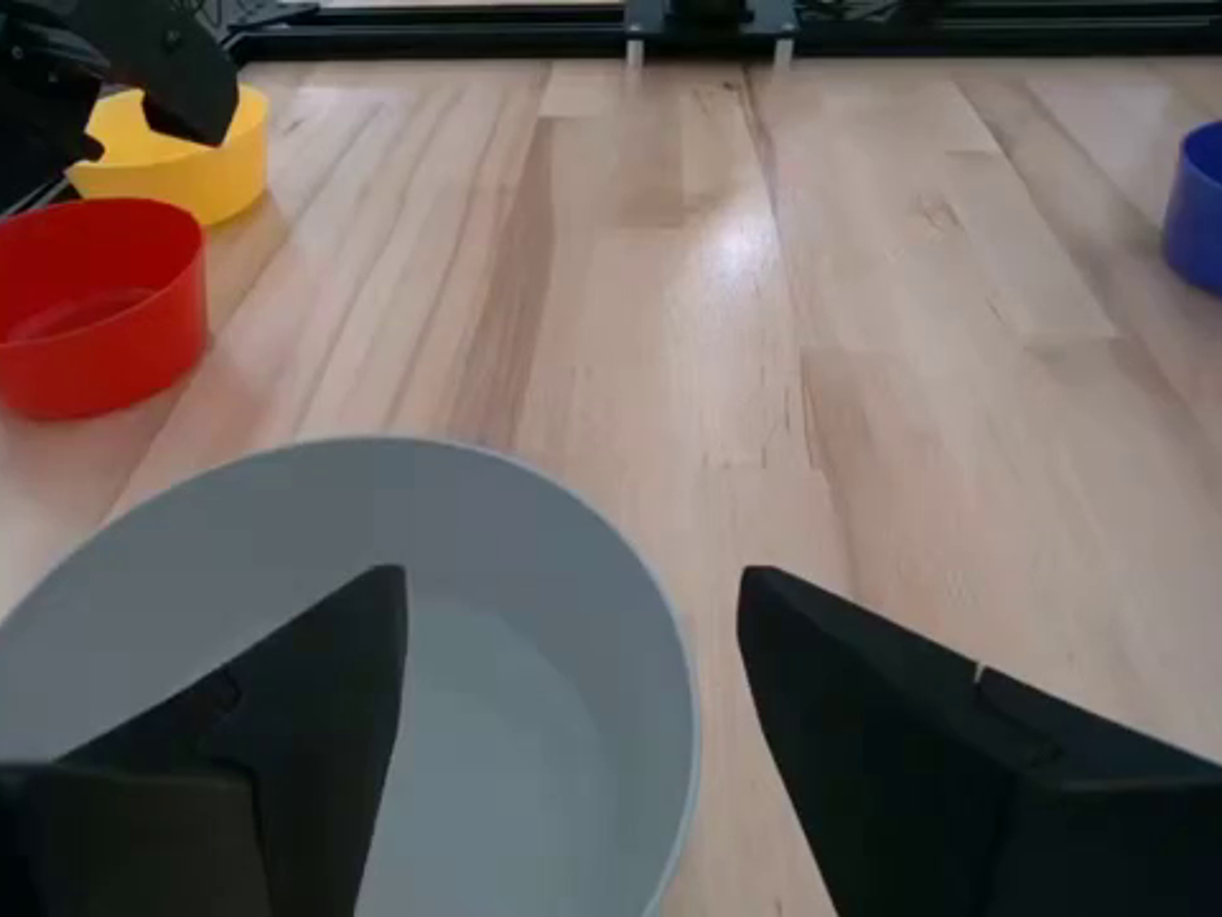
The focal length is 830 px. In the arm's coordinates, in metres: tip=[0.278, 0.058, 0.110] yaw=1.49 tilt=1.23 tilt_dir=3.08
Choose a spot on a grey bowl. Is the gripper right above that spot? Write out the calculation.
Grey bowl: at (444, 587)
Spot straight below the gripper: below the image
Offset right in the image ≈ -0.034 m
Offset up in the image ≈ 0.092 m
Image right, in the arm's axes = (cos(yaw), sin(yaw)) = (cos(1.49), sin(1.49)) = (0.081, 0.997)
Image up, in the arm's axes = (-sin(yaw), cos(yaw)) = (-0.997, 0.081)
Move = offset right · image right + offset up · image up = -0.034 · (0.081, 0.997) + 0.092 · (-0.997, 0.081) = (-0.094, -0.026) m
New position = tip + move = (0.278, 0.058) + (-0.094, -0.026) = (0.184, 0.032) m
Length of the move = √((-0.094)² + (-0.026)²) = 0.098 m
Lined up (within 0.02 m)? 0.098 ≥ 0.02, so no
